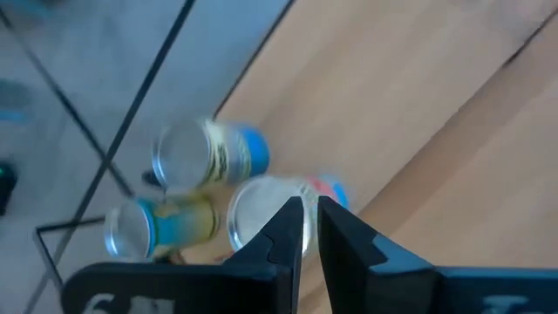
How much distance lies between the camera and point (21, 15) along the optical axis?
251.2 cm

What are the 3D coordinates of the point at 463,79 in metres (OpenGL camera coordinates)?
(0.150, 0.066, -0.230)

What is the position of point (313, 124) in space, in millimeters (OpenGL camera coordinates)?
(33, 36, -290)

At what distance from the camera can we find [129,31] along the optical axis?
6.123 feet

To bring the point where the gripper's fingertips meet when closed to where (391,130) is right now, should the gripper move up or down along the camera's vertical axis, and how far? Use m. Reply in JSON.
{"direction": "up", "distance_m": 0.046}

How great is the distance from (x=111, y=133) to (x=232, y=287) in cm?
225.7

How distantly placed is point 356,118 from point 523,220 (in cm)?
17.1

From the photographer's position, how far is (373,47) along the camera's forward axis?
10.35 inches

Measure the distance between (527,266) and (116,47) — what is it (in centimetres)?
232.8

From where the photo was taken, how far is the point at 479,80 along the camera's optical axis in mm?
225

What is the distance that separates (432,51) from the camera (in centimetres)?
24.0

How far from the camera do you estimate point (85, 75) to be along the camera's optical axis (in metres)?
2.099

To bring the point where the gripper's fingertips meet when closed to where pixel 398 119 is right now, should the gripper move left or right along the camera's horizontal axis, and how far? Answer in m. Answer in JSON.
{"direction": "right", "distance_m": 0.095}

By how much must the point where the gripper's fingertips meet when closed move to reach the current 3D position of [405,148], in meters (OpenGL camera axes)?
(0.100, 0.029, -0.140)

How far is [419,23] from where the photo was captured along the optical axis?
0.245 m

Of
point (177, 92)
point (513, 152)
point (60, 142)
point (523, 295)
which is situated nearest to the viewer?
point (523, 295)

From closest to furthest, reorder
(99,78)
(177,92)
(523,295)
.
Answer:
1. (523,295)
2. (177,92)
3. (99,78)

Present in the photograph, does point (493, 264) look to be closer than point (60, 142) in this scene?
Yes

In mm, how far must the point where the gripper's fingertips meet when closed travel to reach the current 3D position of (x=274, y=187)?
95

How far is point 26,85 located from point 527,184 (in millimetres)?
3443

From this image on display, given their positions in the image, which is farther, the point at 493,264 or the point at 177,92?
the point at 177,92

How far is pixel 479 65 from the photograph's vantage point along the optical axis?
225 mm

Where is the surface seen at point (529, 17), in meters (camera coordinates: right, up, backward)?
(0.217, 0.125, -0.245)

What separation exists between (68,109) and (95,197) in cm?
77.3

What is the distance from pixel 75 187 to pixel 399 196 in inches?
99.90

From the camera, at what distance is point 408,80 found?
24.9 cm

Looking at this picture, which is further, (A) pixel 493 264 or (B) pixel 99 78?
(B) pixel 99 78
